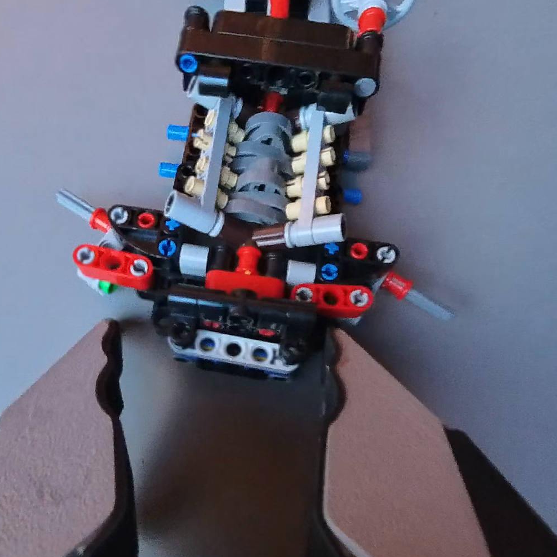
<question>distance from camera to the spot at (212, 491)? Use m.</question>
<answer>0.13 meters</answer>
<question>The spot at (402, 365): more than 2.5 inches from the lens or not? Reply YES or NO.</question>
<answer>YES</answer>
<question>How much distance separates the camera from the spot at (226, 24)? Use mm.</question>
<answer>144 millimeters</answer>
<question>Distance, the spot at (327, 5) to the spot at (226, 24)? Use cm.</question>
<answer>7 centimeters</answer>
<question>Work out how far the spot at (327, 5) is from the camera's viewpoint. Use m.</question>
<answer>0.20 meters</answer>
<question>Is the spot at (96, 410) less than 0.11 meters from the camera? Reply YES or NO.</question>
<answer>YES</answer>
